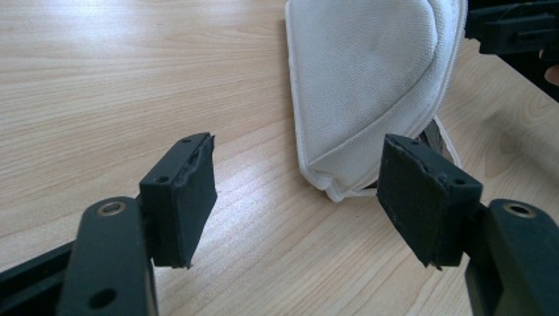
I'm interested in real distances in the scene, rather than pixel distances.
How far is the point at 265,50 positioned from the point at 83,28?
137 millimetres

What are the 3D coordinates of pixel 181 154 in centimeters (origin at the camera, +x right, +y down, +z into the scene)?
(-3.1, -0.1, 8.9)

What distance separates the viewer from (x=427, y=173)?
0.080 metres

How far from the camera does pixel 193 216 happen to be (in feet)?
0.283

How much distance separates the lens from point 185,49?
8.69 inches

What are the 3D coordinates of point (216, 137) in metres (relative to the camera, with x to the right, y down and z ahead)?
(-0.040, -0.013, 0.183)

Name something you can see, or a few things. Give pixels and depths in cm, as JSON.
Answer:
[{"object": "pencil case", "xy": [365, 79], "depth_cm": 13.6}]

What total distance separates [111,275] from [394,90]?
11.4 cm

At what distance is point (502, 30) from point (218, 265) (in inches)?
10.02

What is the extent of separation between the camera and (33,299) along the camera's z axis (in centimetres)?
5.9

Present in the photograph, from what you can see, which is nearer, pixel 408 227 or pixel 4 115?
pixel 408 227

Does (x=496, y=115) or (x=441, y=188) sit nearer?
(x=441, y=188)

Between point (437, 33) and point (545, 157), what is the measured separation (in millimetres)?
309

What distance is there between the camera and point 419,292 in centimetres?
16.5

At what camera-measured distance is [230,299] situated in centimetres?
13.3

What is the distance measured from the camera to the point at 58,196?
0.134 m

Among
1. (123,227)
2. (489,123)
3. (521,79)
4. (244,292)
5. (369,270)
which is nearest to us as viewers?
(123,227)

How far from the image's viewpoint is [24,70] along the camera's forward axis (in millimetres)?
166
